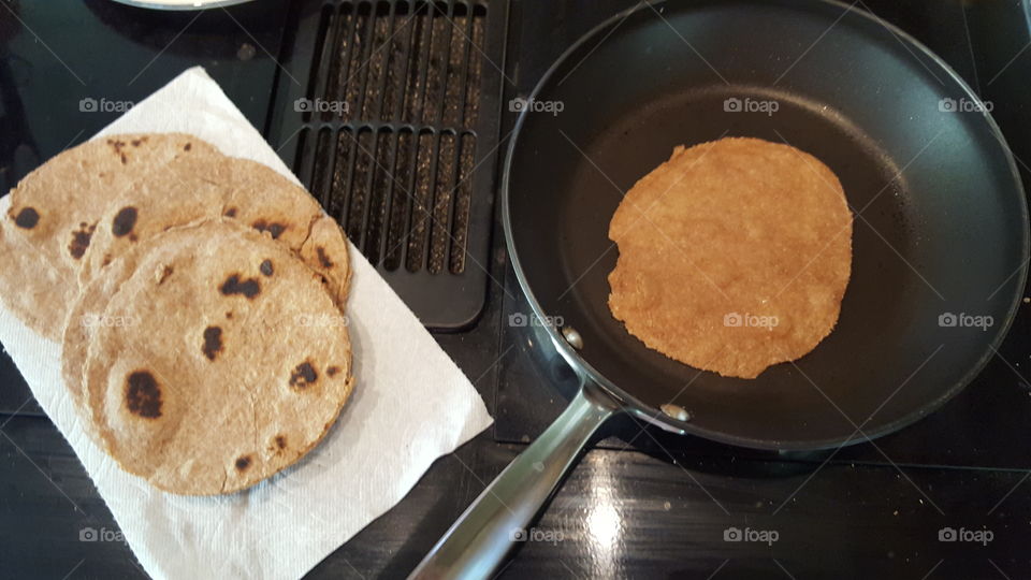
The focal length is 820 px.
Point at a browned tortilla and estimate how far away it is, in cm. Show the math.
Pixel: (212, 360)
Opposite edges: (139, 474), (285, 248)
Apparent size = √((285 − 139)² + (474 − 248)²) = 269 px
Physical size ≈ 15.0 cm
Distance from the camera = focal length × physical size / apparent size = 820 × 15.0 / 269 = 45.7 cm
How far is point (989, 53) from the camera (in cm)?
57.2
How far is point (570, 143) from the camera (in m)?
0.53
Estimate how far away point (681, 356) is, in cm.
48.8
